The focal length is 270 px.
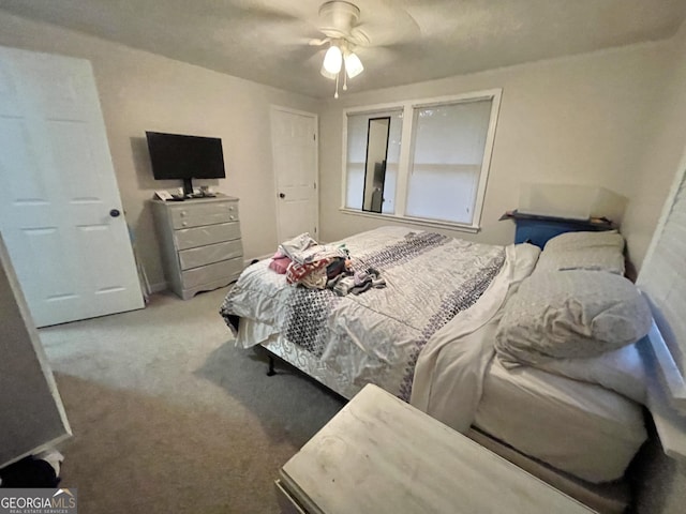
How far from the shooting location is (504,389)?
3.02ft

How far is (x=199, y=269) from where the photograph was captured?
280 cm

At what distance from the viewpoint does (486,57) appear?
7.62 ft

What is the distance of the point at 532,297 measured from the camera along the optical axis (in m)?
1.04

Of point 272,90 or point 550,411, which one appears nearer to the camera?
point 550,411

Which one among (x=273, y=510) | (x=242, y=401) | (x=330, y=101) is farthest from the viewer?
(x=330, y=101)

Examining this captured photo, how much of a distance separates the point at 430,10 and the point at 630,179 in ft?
6.84

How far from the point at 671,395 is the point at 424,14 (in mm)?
2180

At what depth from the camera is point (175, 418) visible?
1465mm

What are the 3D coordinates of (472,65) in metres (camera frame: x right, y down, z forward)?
(1.23, -1.82, 2.52)

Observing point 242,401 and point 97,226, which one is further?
point 97,226

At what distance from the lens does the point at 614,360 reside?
0.83 m

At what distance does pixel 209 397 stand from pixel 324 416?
0.71m

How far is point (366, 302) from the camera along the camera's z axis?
137 centimetres

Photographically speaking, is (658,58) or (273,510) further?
(658,58)

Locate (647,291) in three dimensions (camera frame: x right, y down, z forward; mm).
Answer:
(1292, 148, 1123)

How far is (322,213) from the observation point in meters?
4.43

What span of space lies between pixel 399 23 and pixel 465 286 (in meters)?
1.83

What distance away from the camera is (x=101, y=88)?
2307mm

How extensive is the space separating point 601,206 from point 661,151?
0.62 meters

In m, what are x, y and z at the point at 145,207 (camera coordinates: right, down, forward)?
(-2.03, -0.51, 2.72)

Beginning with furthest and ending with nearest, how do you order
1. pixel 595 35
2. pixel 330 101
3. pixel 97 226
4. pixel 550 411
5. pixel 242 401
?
pixel 330 101 → pixel 97 226 → pixel 595 35 → pixel 242 401 → pixel 550 411

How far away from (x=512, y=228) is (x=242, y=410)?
2923 mm
